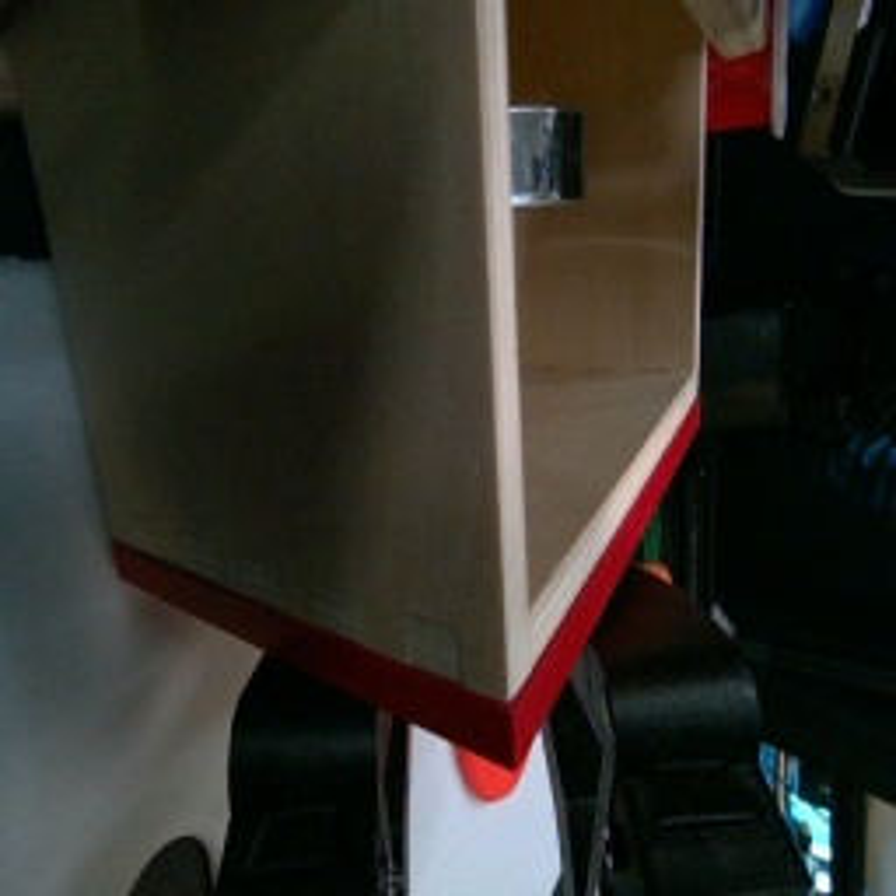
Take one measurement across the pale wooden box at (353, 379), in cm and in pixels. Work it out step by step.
True size ≈ 12.0 cm
Edges: (82, 379), (694, 379)
Size in the image = 694 - 82 = 612 px
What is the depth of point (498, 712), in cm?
6.1
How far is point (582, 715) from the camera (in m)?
0.108
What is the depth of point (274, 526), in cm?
7.5
